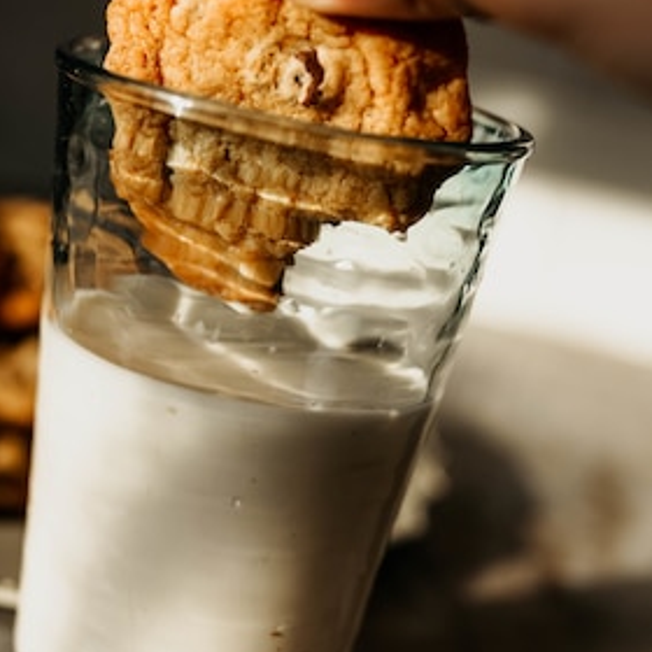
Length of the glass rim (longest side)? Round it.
It's about 8 cm long.
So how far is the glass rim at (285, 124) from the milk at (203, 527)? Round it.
About 8 cm apart.
